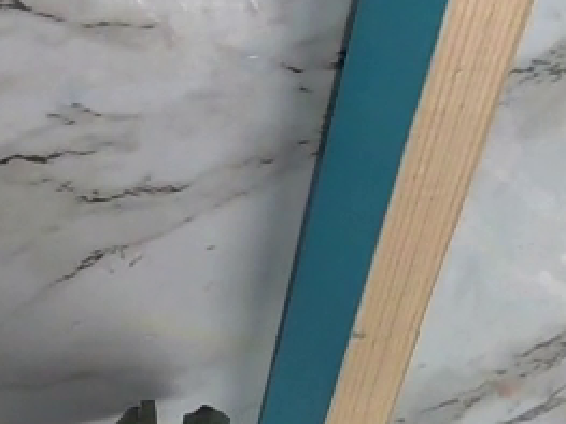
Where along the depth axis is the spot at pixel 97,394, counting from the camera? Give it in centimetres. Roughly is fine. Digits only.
15
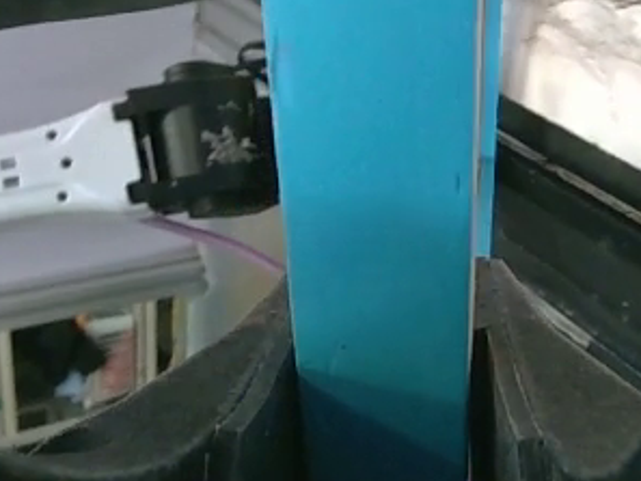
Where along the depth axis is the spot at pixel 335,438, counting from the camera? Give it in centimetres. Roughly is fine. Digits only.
10
